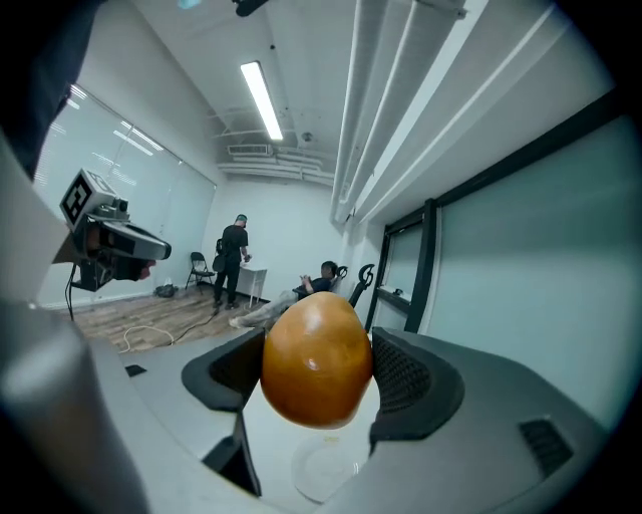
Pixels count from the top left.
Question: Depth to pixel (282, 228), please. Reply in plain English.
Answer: Pixel (282, 228) appears at a camera distance of 315.2 centimetres.

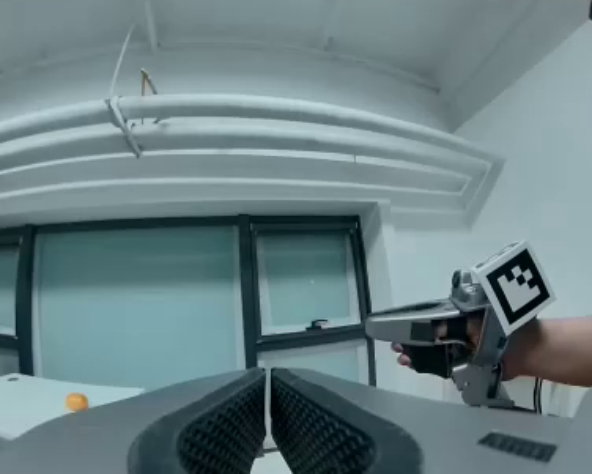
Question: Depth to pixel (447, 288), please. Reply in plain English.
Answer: Pixel (447, 288) appears at a camera distance of 180.4 centimetres.

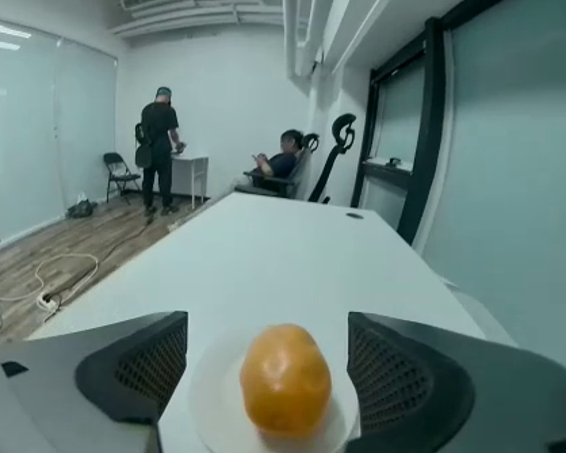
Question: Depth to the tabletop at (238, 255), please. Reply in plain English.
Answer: The tabletop at (238, 255) appears at a camera distance of 40.6 centimetres.

